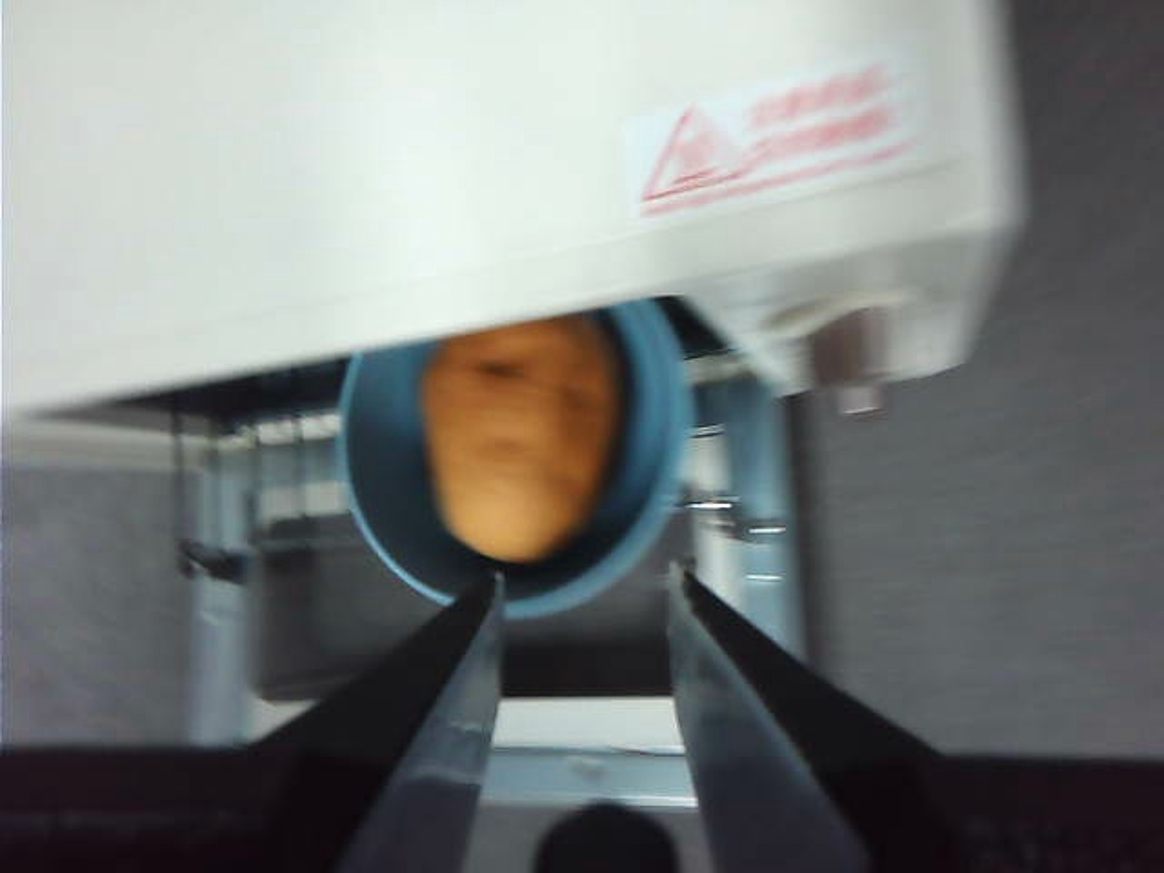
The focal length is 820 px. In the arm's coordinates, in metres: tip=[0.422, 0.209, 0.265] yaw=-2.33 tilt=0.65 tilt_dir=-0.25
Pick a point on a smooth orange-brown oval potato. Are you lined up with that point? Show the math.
Smooth orange-brown oval potato: at (519, 399)
Spot straight below the gripper: (770, 593)
Offset right in the image ≈ -0.057 m
Offset up in the image ≈ 0.056 m
Image right, in the arm's axes = (cos(yaw), sin(yaw)) = (cos(-2.33), sin(-2.33)) = (-0.688, -0.725)
Image up, in the arm's axes = (-sin(yaw), cos(yaw)) = (0.725, -0.688)
Move = offset right × image right + offset up × image up = -0.057 × (-0.688, -0.725) + 0.056 × (0.725, -0.688) = (0.080, 0.003) m
Goal = tip + move = (0.422, 0.209) + (0.080, 0.003) = (0.502, 0.212) m
Distance to move = √(0.080² + 0.003²) = 0.080 m
Lined up (within 0.02 m)? 0.080 ≥ 0.02, so no
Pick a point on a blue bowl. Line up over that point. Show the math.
Blue bowl: at (382, 441)
Spot straight below the gripper: (770, 593)
Offset right in the image ≈ -0.121 m
Offset up in the image ≈ 0.051 m
Image right, in the arm's axes = (cos(yaw), sin(yaw)) = (cos(-2.33), sin(-2.33)) = (-0.688, -0.725)
Image up, in the arm's axes = (-sin(yaw), cos(yaw)) = (0.725, -0.688)
Move = offset right × image right + offset up × image up = -0.121 × (-0.688, -0.725) + 0.051 × (0.725, -0.688) = (0.120, 0.053) m
Goal = tip + move = (0.422, 0.209) + (0.120, 0.053) = (0.542, 0.262) m
Distance to move = √(0.120² + 0.053²) = 0.131 m
Lined up to begin with (within 0.02 m)? 0.131 ≥ 0.02, so no
